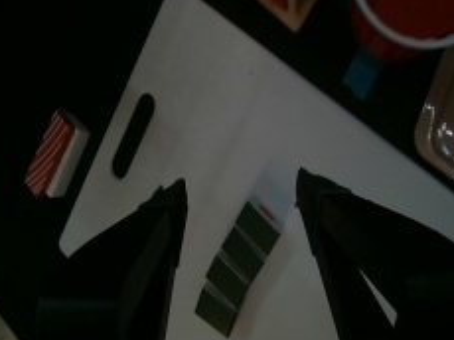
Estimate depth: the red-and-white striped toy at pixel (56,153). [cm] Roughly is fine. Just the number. 36
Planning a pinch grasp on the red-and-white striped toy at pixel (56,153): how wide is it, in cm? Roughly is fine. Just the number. 5
